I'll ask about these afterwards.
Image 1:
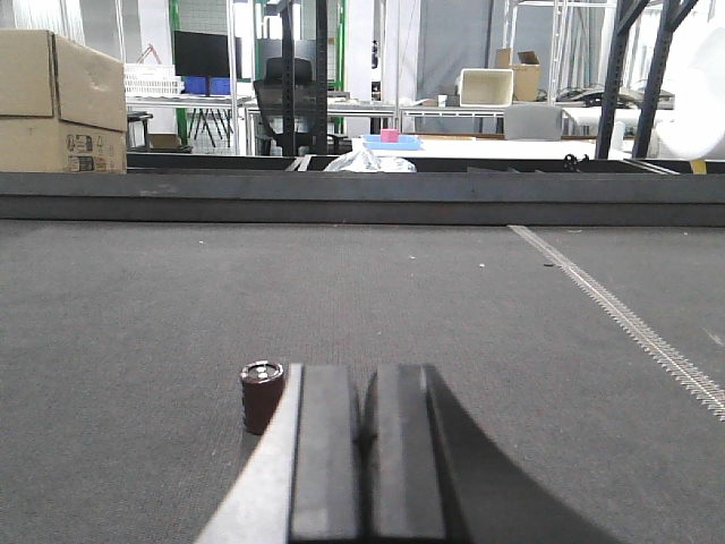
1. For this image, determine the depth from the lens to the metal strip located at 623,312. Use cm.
~58.3 cm
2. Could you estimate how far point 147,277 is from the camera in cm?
~65.5 cm
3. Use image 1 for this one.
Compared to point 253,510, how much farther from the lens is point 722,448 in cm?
~29.3 cm
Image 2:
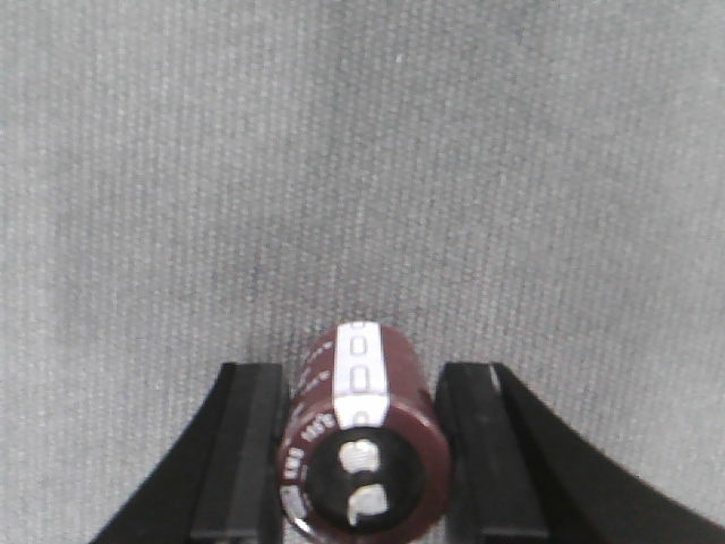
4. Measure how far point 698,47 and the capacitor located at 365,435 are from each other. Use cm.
~10.7 cm
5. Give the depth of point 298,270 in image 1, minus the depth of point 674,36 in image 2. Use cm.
56.3 cm
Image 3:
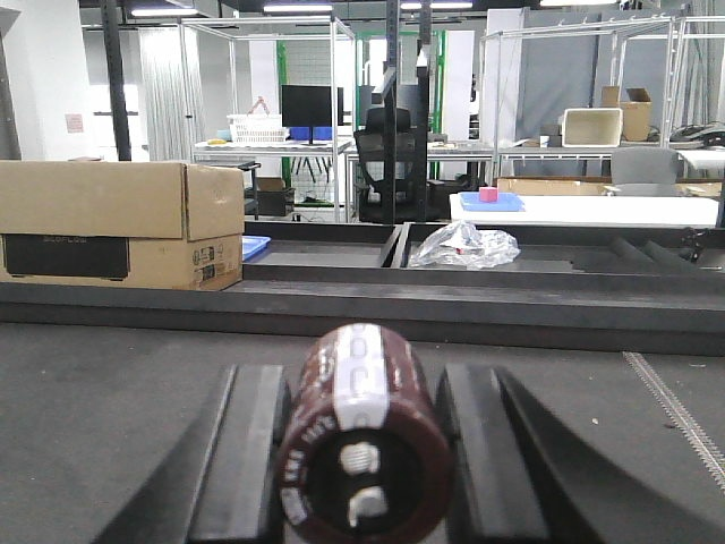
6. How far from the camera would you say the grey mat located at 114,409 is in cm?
~73.5 cm
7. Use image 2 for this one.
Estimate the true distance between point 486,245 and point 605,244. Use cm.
~2.7 cm
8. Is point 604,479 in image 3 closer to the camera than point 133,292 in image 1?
yes
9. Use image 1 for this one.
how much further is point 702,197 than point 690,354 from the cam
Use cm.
~40.6 cm
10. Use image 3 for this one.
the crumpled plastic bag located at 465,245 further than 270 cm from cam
no
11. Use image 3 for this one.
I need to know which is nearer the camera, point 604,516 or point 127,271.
point 604,516
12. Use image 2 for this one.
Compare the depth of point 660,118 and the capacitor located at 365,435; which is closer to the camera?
the capacitor located at 365,435
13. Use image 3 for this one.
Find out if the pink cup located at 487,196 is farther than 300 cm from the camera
no
